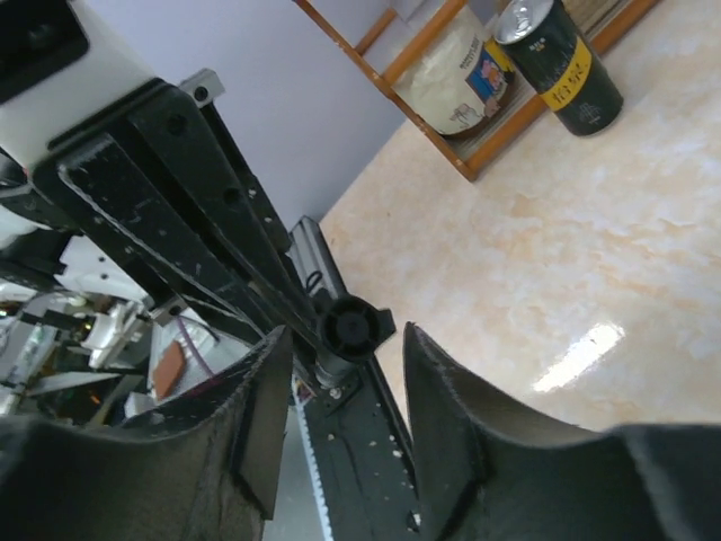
**Compute the depth of the spot at pixel (45, 182) in camera coordinates. Measure in centimetres.**
approx. 15.3 centimetres

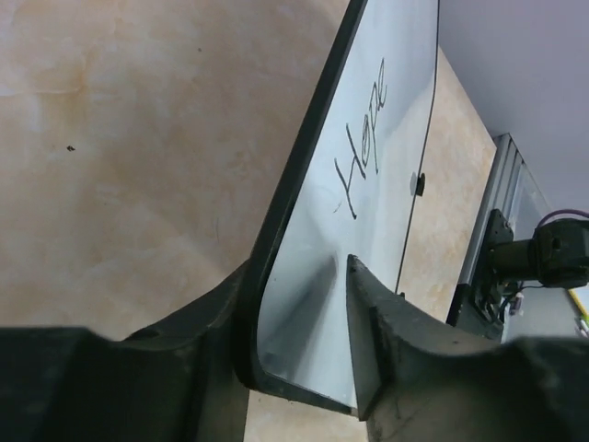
**Compute the depth of the spot at pixel (258, 167) in camera coordinates. Measure in centimetres.**
approx. 32.6 centimetres

